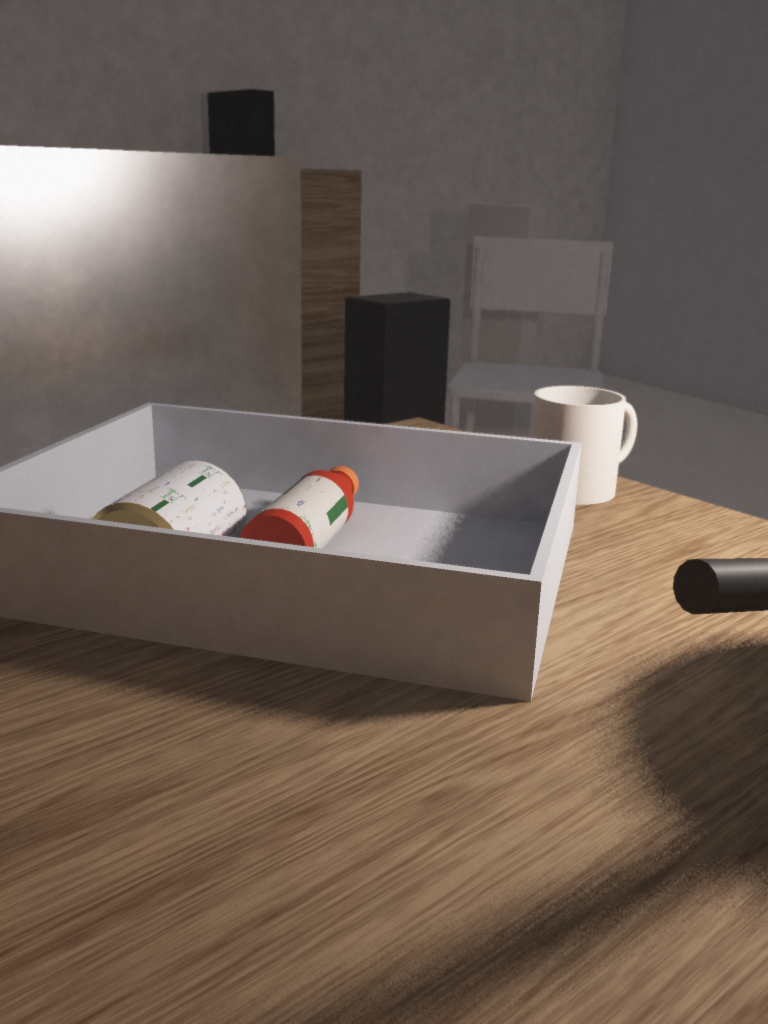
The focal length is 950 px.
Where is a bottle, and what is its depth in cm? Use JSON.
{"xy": [307, 510], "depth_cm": 69.0}
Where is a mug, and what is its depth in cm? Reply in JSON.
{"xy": [588, 431], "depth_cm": 84.7}
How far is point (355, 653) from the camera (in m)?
0.562
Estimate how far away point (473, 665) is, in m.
0.544
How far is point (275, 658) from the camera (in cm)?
57.8
